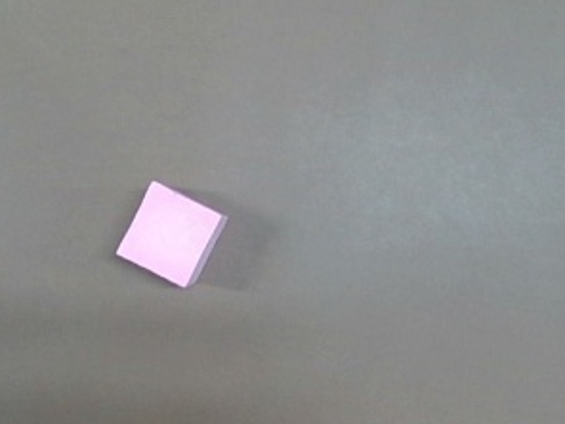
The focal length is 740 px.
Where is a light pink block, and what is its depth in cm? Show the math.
Location: (174, 232)
Opposite edges: (136, 218), (209, 254)
Span in pixels = sqrt((209 - 136)^2 + (254 - 218)^2) = 81 px
Actual span: about 6.2 cm
Depth = focal length * actual span / span in pixels = 740 * 6.2 / 81 = 56.6 cm
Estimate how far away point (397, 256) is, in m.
0.613
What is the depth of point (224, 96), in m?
0.605
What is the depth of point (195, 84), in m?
0.605
